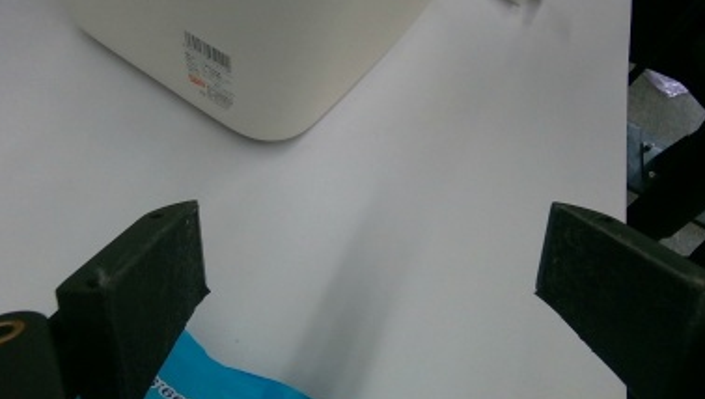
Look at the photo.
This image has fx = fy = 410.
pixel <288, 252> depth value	19.9 centimetres
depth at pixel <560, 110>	30.8 centimetres
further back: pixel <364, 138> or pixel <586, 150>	pixel <586, 150>
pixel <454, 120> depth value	27.5 centimetres
